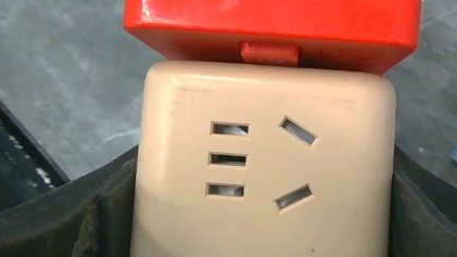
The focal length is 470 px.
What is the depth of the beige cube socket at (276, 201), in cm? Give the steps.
Real span ≈ 5.3 cm
Edge pixels: (135, 194), (388, 208)
Span in pixels = √((388 - 135)² + (208 - 194)²) = 253 px
Distance = focal length × real span / span in pixels = 470 × 5.3 / 253 = 9.8 cm
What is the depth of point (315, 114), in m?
0.097
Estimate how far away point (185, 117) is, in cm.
9.8
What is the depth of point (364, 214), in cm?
9.6
